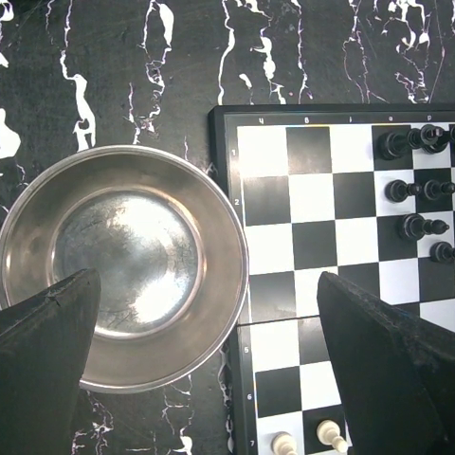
To reach the steel bowl at (124, 213) from the image centre, should the gripper move towards or away from the image's left edge? Answer: Towards.
Suppose the image is cut down the middle and the two halves trade places. Would the part of the board at (302, 179) then sit in the right-hand half? Answer: No.
